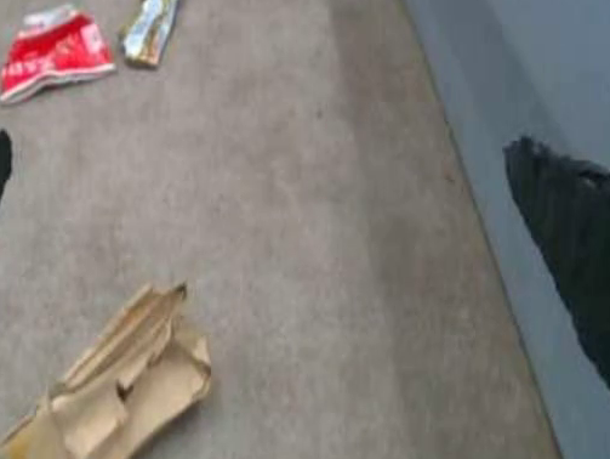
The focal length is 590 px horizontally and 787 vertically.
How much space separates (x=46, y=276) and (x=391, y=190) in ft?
1.307

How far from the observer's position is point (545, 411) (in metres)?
0.561

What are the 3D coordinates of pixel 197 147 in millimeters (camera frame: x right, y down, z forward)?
(-140, -79, 751)

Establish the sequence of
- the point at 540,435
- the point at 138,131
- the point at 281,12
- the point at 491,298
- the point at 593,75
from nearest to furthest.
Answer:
the point at 593,75, the point at 540,435, the point at 491,298, the point at 138,131, the point at 281,12

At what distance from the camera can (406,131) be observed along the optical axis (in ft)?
2.612

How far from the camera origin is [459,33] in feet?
2.254

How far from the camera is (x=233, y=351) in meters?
0.570

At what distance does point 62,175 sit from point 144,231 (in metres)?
0.138

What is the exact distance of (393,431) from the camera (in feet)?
1.767

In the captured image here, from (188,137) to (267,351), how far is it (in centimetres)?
28.0

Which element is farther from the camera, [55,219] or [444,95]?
[444,95]

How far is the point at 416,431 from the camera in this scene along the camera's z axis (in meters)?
0.541

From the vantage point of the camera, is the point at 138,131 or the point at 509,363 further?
the point at 138,131

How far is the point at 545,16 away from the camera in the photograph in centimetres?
45.5

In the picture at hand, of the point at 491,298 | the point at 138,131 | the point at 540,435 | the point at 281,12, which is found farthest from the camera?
the point at 281,12

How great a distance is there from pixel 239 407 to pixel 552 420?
0.863ft

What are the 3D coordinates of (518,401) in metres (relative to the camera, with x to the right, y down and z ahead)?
(0.183, 0.111, 0.568)

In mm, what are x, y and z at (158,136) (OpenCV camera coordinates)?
(-193, -91, 756)

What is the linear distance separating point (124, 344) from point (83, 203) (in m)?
0.239

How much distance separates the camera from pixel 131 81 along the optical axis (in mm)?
831

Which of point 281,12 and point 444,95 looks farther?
point 281,12

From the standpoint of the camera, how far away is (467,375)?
1.903 ft

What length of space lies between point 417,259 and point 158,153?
0.325m
